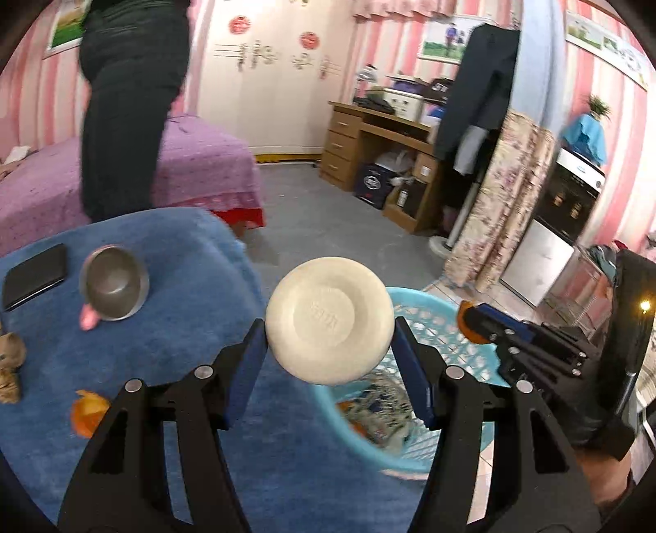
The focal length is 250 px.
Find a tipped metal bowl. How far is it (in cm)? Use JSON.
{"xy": [115, 288], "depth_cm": 22.3}
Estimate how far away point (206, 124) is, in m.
1.285
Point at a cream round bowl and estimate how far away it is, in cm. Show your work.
Pixel: (330, 320)
Edge pixels: (265, 321), (394, 321)
Size in pixels = 394 - 265 = 129 px
Physical size: about 5.5 cm
Distance = focal length * physical size / size in pixels = 250 * 5.5 / 129 = 10.7 cm
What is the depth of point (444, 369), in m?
0.071
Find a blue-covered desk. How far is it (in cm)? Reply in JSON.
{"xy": [172, 328], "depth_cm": 21.3}
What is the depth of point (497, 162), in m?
0.866
